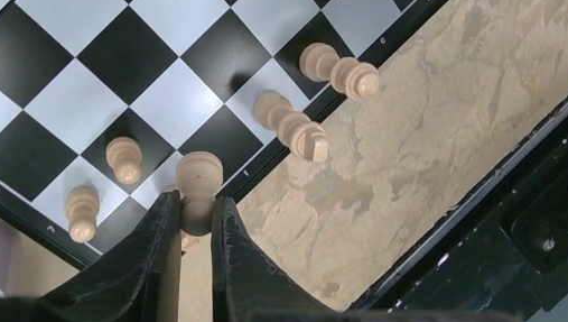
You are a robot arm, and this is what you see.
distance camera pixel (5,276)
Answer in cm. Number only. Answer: 19.4
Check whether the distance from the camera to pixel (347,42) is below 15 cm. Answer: no
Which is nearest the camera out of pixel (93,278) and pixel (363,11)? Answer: pixel (93,278)
